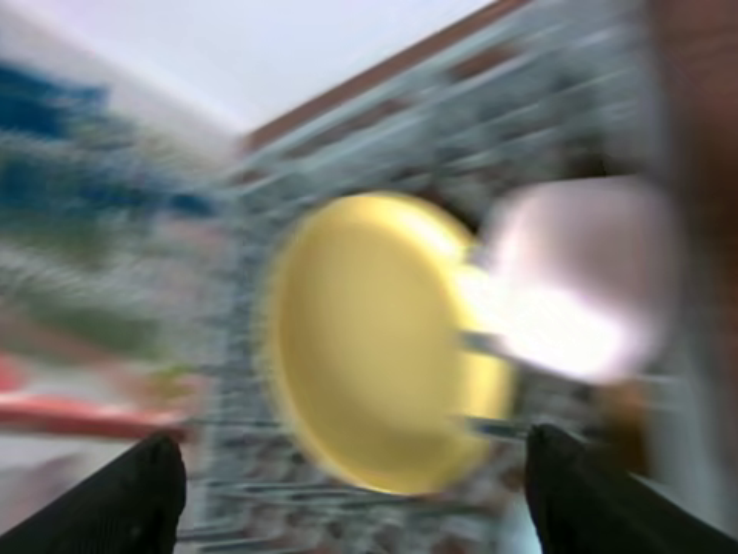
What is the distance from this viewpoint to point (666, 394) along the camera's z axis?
0.981ft

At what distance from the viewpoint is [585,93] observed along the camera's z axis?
1.197ft

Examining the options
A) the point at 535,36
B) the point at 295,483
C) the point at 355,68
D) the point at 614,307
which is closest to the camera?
the point at 614,307

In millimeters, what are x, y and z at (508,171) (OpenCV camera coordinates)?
(108, -82, 396)

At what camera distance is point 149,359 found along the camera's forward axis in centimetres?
59.7

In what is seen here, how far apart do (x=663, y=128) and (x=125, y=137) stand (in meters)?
0.57

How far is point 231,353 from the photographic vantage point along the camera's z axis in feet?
1.80

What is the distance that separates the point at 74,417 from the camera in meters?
0.53

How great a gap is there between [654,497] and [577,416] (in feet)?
0.91

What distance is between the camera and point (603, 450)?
30.8 centimetres

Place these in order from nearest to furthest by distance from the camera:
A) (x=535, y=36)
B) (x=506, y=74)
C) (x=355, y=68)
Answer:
(x=535, y=36) < (x=506, y=74) < (x=355, y=68)

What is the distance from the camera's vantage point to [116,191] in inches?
23.15

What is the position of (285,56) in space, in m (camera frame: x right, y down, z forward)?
(-0.099, -0.258, 0.580)

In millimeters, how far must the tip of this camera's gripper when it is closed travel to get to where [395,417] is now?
302

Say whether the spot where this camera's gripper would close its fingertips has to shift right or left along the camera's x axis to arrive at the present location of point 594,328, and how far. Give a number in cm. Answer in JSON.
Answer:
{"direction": "right", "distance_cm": 11.2}

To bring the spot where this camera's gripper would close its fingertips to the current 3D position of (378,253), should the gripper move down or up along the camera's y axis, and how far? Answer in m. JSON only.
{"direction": "up", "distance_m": 0.053}

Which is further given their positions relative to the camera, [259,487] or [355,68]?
[355,68]

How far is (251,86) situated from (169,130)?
124 mm

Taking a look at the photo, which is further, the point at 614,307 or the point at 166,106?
the point at 166,106

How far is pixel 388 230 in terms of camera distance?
0.39 meters

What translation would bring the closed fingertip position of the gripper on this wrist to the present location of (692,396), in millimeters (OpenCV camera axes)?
(190, 34, 197)

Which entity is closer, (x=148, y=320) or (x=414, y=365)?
(x=414, y=365)

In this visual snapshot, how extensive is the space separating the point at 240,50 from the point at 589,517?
614 mm

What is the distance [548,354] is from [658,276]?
6.5 cm

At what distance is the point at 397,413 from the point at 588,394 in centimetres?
13.7

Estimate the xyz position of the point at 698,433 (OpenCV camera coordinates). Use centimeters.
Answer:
(18.5, 8.8, 28.8)

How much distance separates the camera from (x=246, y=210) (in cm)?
59.8
